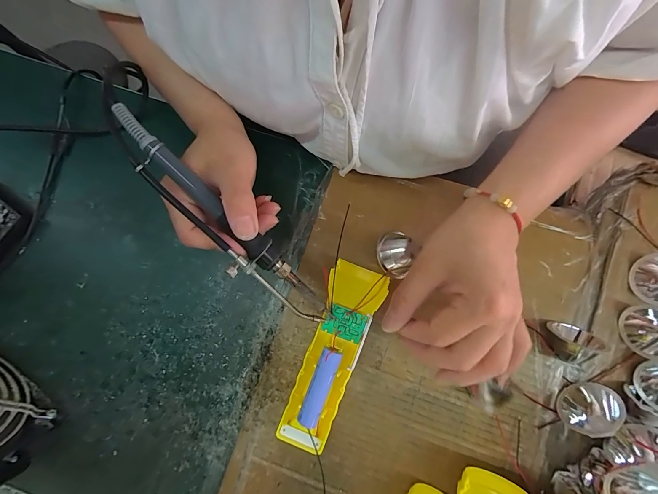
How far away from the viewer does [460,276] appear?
0.203 meters

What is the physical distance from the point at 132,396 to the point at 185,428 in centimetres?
5.6

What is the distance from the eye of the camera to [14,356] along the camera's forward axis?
281 mm

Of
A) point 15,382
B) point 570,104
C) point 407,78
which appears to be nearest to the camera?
point 407,78

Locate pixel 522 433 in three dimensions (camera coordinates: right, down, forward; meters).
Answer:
(0.170, 0.163, 0.277)

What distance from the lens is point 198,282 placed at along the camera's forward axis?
308mm

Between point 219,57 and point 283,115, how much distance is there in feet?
0.185

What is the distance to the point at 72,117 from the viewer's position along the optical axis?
1.072 feet

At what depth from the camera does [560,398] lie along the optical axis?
10.66 inches

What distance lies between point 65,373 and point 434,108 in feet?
1.240

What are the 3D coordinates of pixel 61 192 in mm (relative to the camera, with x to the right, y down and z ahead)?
(-267, -55, 317)

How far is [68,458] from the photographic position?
10.88 inches

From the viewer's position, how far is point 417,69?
0.616 feet

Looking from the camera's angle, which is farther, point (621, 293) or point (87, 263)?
point (87, 263)

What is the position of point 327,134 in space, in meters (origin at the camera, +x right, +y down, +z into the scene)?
(-0.001, -0.088, 0.249)

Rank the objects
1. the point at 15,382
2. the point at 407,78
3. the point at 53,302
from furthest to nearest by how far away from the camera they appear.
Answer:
the point at 53,302, the point at 15,382, the point at 407,78

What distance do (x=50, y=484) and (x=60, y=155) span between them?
0.300 meters

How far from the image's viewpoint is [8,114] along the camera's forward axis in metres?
0.370

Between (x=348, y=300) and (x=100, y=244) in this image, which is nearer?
(x=348, y=300)

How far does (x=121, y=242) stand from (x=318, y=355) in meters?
0.221

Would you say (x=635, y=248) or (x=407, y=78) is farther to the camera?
(x=635, y=248)

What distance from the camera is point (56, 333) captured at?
293mm

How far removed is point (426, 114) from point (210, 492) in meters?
0.351
